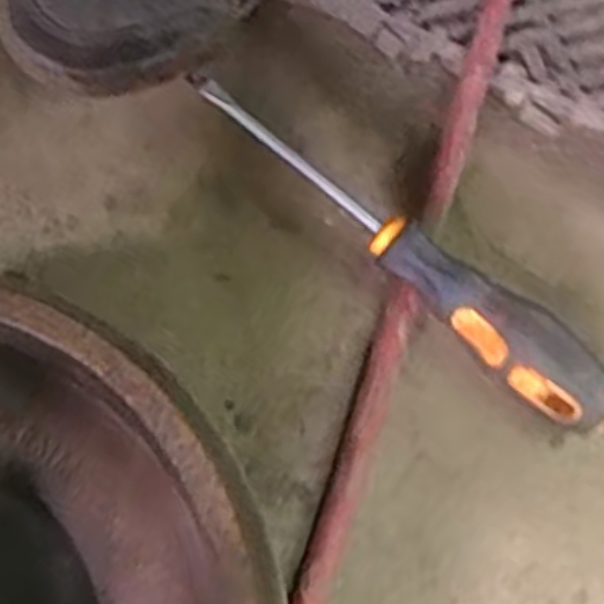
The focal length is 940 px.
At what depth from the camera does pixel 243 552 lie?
256 millimetres

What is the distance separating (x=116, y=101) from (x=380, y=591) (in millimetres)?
233

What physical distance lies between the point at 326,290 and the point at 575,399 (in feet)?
0.342

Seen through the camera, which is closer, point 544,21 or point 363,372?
point 363,372

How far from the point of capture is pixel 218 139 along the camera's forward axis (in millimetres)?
414

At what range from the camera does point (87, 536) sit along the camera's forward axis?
0.295 metres

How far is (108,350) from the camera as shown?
27.3 cm

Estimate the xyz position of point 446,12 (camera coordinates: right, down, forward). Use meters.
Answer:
(0.066, -0.133, 0.443)

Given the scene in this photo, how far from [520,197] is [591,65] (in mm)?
74

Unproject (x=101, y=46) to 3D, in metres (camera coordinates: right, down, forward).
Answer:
(-0.083, -0.107, 0.387)

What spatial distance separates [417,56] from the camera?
0.440 meters

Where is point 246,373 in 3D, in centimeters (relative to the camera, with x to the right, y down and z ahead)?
(-2.2, 2.8, 37.3)

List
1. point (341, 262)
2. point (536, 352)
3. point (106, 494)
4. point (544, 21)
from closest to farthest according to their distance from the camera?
point (106, 494) → point (536, 352) → point (341, 262) → point (544, 21)

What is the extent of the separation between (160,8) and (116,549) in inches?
8.70

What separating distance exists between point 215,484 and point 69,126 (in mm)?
209

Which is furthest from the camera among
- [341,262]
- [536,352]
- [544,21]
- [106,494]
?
[544,21]

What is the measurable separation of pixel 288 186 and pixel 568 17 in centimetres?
15.6

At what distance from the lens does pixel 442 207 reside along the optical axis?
0.397m

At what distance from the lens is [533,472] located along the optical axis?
14.63 inches

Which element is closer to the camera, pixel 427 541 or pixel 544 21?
pixel 427 541

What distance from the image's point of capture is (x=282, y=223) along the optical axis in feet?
1.321

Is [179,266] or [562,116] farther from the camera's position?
[562,116]

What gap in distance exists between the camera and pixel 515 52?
43.7 centimetres
